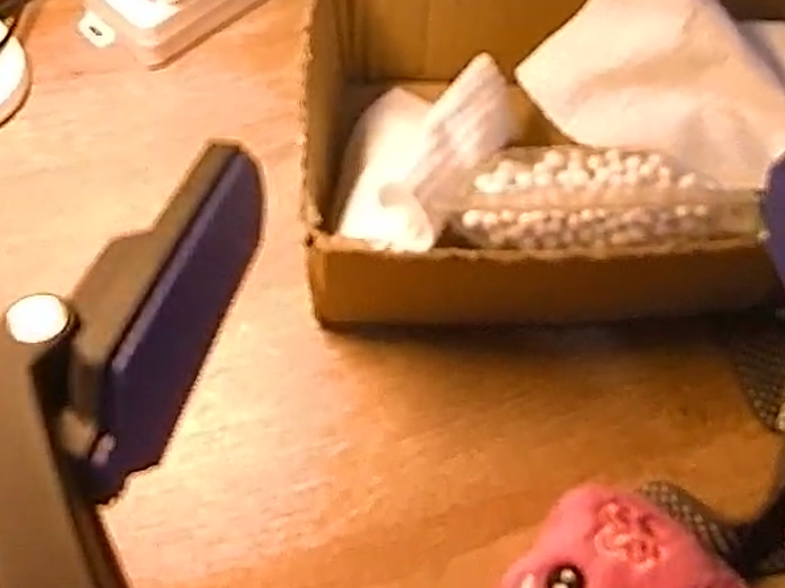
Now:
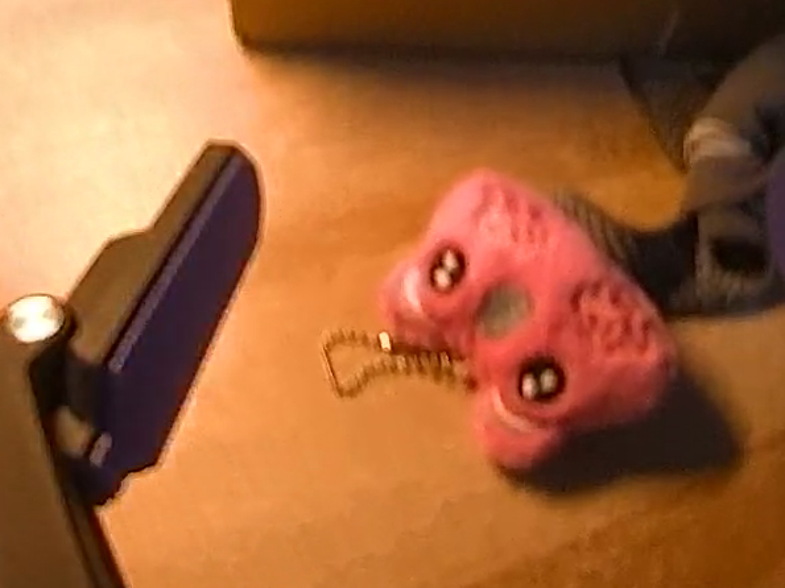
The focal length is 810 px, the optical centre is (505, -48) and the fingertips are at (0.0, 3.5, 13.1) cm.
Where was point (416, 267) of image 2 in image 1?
[531, 576]
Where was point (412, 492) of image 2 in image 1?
out of view
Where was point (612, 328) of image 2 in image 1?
out of view
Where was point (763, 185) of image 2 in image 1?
out of view
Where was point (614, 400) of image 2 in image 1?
out of view
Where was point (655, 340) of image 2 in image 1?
out of view
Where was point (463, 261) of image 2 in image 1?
[581, 578]
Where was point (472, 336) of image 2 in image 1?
out of view
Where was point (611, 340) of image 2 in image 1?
out of view
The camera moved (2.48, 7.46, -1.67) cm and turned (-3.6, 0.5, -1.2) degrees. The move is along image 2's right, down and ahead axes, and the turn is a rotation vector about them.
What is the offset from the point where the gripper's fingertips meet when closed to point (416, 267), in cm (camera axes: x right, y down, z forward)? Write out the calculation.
Match in image 1: (531, 576)
Lens distortion: too large to triangulate
Estimated depth ≈ 19.2 cm
Right of the camera ≈ -2.3 cm
Down from the camera ≈ 7.9 cm
Offset = (right, down, depth) − fingertips = (-2.3, 7.9, 19.2) − (0.0, 3.5, 13.1) = (-2.3, 4.4, 6.1) cm
Would closing now pinch that exact spot? no
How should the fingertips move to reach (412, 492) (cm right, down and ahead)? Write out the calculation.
Match in image 1: out of view, so can't triangulate
Estimated depth ≈ 16.2 cm
Right of the camera ≈ -2.2 cm
Down from the camera ≈ 13.0 cm
Offset = (right, down, depth) − fingertips = (-2.2, 13.0, 16.2) − (0.0, 3.5, 13.1) = (-2.2, 9.5, 3.1) cm
Would closing now pinch that exact spot? no
